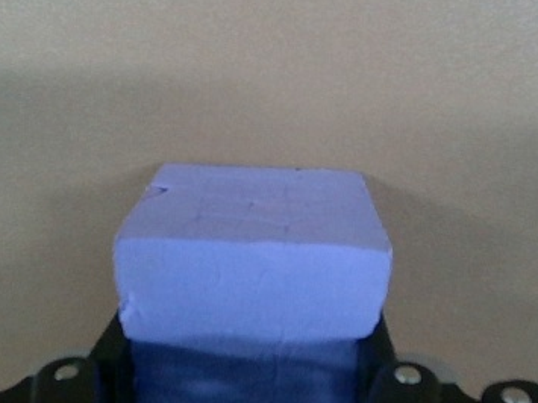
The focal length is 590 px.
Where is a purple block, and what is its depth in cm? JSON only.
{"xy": [229, 255], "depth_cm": 12.3}
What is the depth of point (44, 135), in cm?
18.1
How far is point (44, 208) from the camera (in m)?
0.18
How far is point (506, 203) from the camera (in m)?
0.18
